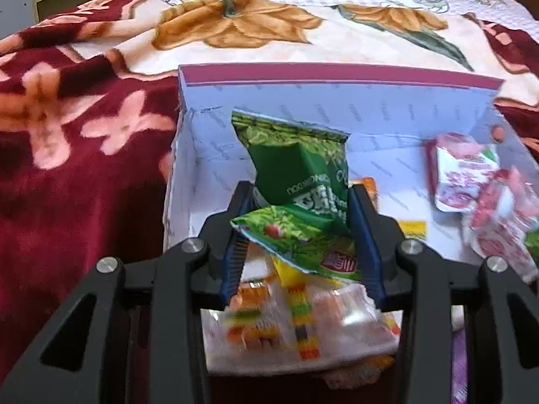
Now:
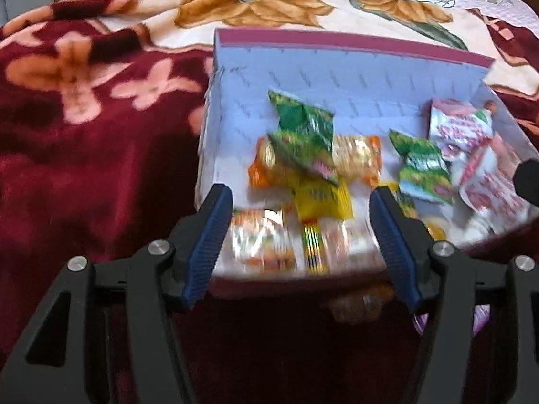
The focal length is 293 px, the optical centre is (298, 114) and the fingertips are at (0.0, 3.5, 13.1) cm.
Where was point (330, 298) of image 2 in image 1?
[323, 373]
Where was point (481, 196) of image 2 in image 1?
[494, 242]
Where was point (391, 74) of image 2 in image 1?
[388, 105]
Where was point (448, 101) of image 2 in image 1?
[453, 137]
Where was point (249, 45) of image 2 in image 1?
[220, 83]
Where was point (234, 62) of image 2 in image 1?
[204, 102]
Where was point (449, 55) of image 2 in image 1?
[453, 79]
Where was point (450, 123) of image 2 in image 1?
[460, 167]
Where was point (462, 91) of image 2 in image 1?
[467, 116]
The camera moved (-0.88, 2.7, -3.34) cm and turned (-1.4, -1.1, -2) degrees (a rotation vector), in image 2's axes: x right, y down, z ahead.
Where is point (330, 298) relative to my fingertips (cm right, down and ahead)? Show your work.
Match in image 1: (323, 373)
Lens distortion: too large to triangulate
Estimated depth: about 15.2 cm
Right of the camera: about 2.0 cm
Down from the camera: about 11.2 cm
Offset = (right, down, depth) - fingertips = (2.0, 11.2, 15.2) - (0.0, 3.5, 13.1) = (2.0, 7.7, 2.1) cm
Would the fingertips close on that exact spot? no
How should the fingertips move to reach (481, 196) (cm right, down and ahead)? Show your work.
Match in image 1: (494, 242)
Lens distortion: too large to triangulate
Estimated depth: about 19.2 cm
Right of the camera: about 14.5 cm
Down from the camera: about 6.4 cm
Offset = (right, down, depth) - fingertips = (14.5, 6.4, 19.2) - (0.0, 3.5, 13.1) = (14.5, 2.9, 6.1) cm
Would the fingertips close on that exact spot? no
